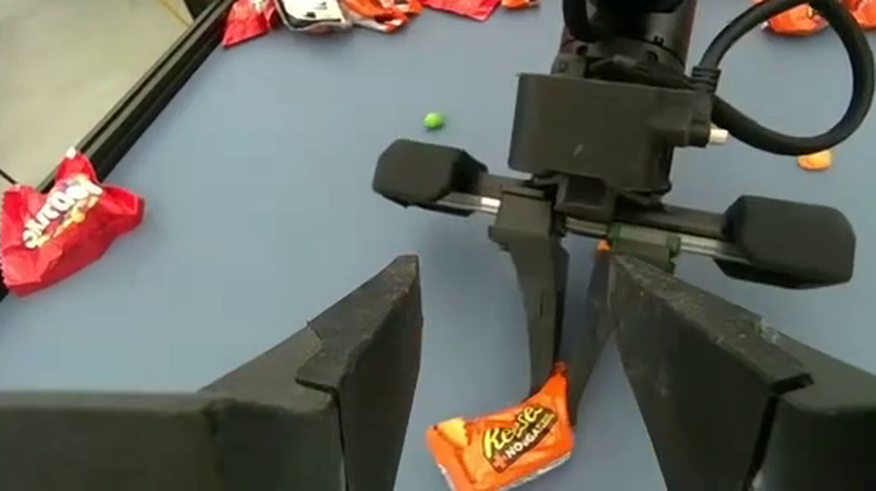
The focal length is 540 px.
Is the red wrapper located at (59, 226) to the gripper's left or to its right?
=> Left
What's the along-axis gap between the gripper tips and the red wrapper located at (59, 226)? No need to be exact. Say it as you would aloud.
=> One hundred eighty-three millimetres
